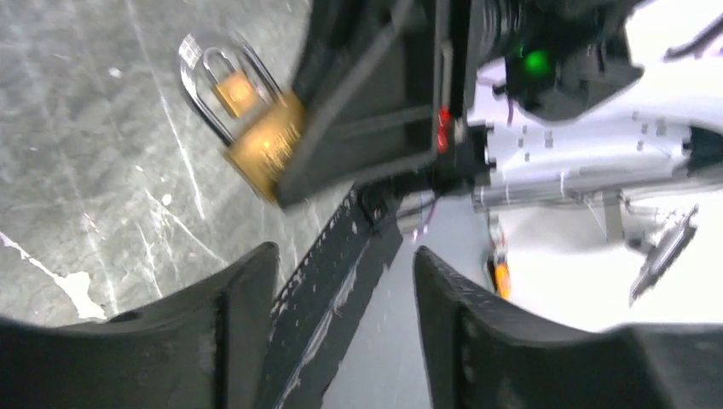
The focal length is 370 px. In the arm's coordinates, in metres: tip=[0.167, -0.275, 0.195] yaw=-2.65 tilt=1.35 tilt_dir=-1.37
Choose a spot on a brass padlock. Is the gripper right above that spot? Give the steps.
Brass padlock: at (259, 152)
Where the gripper would land: (140, 278)
Offset right in the picture: about -0.038 m (measured in the arm's xy plane; from this camera angle, the point appears right of the landing spot)
Offset up in the picture: about 0.032 m
Picture right, in the arm's axes = (cos(yaw), sin(yaw)) = (cos(-2.65), sin(-2.65)) = (-0.882, -0.472)
Picture up, in the arm's axes = (-sin(yaw), cos(yaw)) = (0.472, -0.882)
Move = offset right * picture right + offset up * picture up = -0.038 * (-0.882, -0.472) + 0.032 * (0.472, -0.882) = (0.049, -0.010) m
Target = tip + move = (0.167, -0.275) + (0.049, -0.010) = (0.216, -0.285) m
Distance to move = sqrt(0.049^2 + (-0.010)^2) = 0.050 m
Lined up (within 0.02 m)? 0.050 >= 0.02, so no
